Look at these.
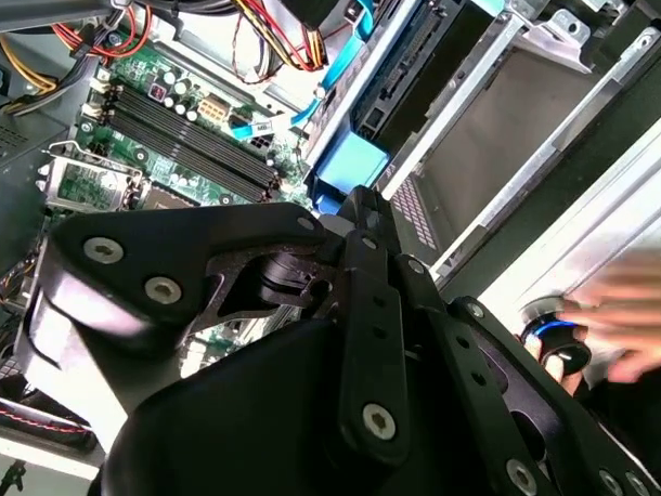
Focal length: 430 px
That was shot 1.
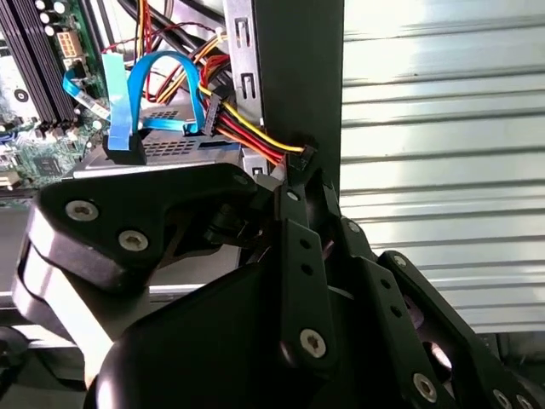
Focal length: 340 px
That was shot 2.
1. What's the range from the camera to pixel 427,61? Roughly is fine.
around 30 cm
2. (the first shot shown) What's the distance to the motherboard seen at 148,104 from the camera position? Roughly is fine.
around 31 cm
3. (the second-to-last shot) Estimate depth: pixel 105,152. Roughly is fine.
around 34 cm
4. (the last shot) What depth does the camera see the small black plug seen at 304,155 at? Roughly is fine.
around 16 cm
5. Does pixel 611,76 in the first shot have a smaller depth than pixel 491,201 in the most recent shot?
yes
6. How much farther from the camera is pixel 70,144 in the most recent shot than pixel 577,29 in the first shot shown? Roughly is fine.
17 cm
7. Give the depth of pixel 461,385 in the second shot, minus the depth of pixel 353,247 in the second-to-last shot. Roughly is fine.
-3 cm
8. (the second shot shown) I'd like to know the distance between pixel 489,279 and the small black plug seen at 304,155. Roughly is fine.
around 42 cm
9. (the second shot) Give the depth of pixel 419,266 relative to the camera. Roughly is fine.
around 44 cm
